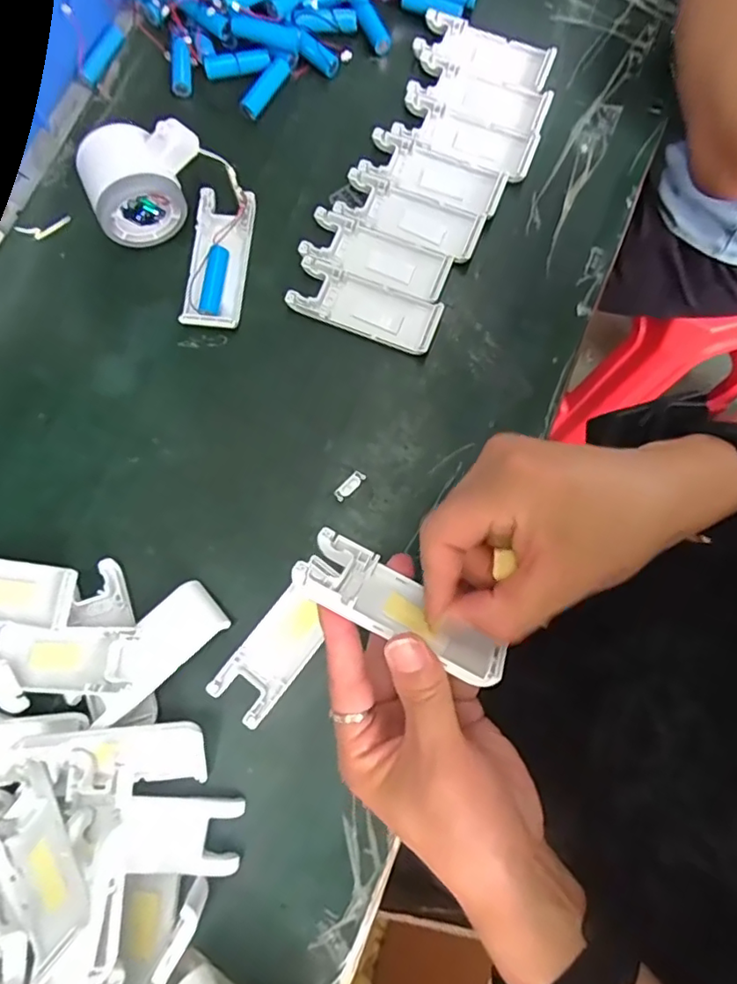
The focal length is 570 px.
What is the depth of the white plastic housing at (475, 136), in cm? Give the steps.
Edges: (404, 102), (534, 156)
Actual size ≈ 10.5 cm
Apparent size = √((534 − 404)² + (156 − 102)²) = 141 px
Depth = focal length × actual size ÷ apparent size = 570 × 10.5 ÷ 141 = 42.4 cm
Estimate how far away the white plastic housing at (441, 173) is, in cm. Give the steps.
Edges: (371, 139), (500, 200)
Actual size ≈ 10.3 cm
Apparent size = √((500 − 371)² + (200 − 139)²) = 143 px
Depth = focal length × actual size ÷ apparent size = 570 × 10.3 ÷ 143 = 41.1 cm
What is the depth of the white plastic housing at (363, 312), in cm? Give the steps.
Edges: (286, 292), (431, 344)
Actual size ≈ 10.7 cm
Apparent size = √((431 − 286)² + (344 − 292)²) = 154 px
Depth = focal length × actual size ÷ apparent size = 570 × 10.7 ÷ 154 = 39.6 cm
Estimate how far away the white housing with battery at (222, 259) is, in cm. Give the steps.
Edges: (246, 191), (226, 329)
Actual size ≈ 9.8 cm
Apparent size = √((246 − 226)² + (329 − 191)²) = 139 px
Depth = focal length × actual size ÷ apparent size = 570 × 9.8 ÷ 139 = 40.2 cm
